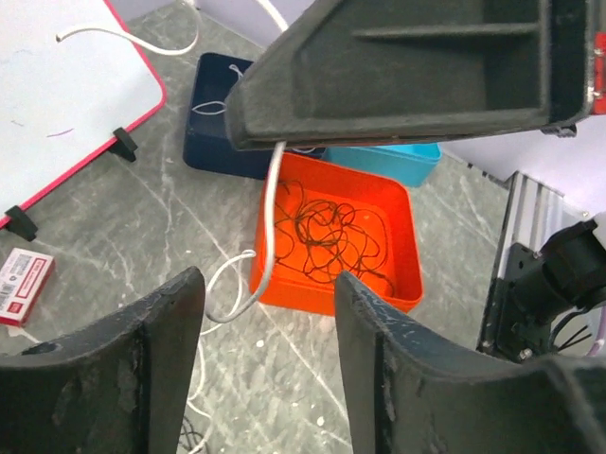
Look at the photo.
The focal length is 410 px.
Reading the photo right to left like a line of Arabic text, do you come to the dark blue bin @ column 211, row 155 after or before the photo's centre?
after
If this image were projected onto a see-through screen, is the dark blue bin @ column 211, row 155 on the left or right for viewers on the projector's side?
left
